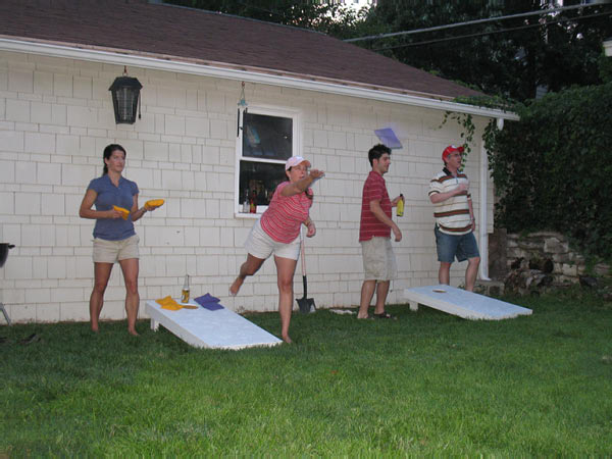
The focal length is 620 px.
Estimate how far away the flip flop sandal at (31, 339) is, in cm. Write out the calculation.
Edges: (20, 343), (37, 333)
Physical size ≈ 17.0 cm
Apparent size = √((37 − 20)² + (343 − 333)²) = 20 px
Depth = focal length × physical size / apparent size = 620 × 17.0 / 20 = 527.0 cm
